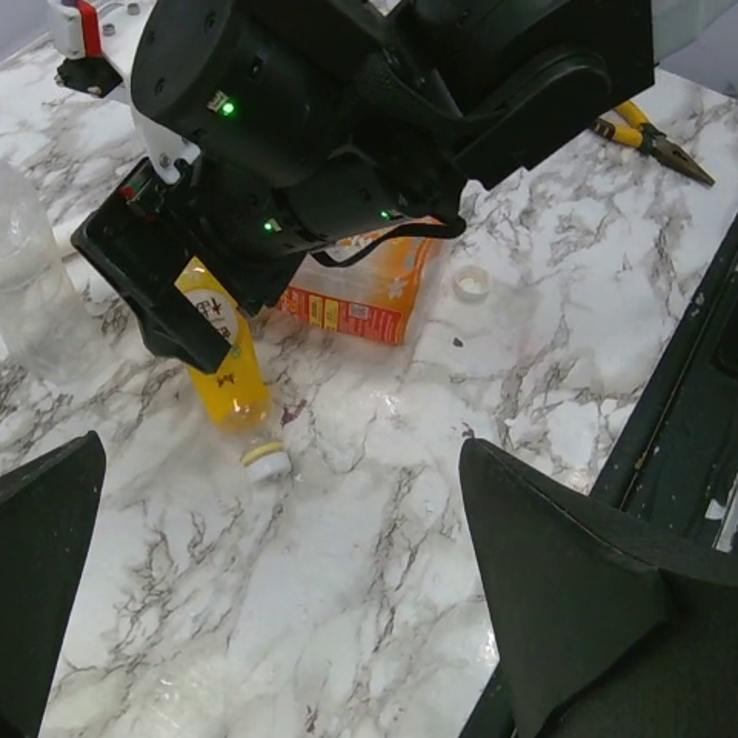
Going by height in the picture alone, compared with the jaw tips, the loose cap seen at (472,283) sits higher.
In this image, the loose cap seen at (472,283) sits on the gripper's right.
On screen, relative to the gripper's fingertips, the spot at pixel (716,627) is lower.
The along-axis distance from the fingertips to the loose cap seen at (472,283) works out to 30.9 cm.
